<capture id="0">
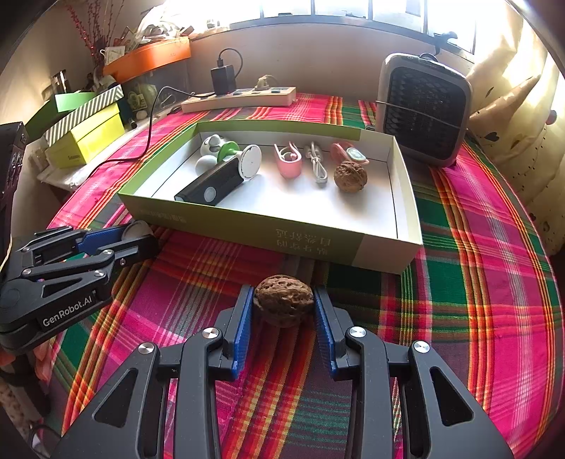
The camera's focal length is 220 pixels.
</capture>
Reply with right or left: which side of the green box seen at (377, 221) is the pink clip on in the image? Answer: left
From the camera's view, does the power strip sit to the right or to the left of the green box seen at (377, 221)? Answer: left
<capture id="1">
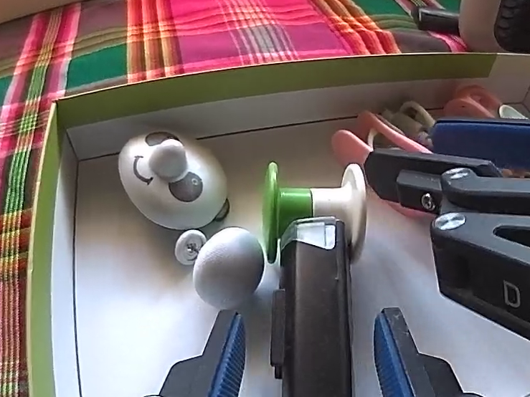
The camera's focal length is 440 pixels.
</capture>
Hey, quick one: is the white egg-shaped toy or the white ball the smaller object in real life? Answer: white ball
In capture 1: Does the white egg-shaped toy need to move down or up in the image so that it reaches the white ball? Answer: down
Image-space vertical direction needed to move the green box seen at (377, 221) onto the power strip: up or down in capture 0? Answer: up
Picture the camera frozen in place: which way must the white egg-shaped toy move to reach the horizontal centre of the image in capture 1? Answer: right
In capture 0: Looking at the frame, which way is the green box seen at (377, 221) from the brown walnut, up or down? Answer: up
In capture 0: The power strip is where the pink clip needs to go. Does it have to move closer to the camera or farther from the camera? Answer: farther
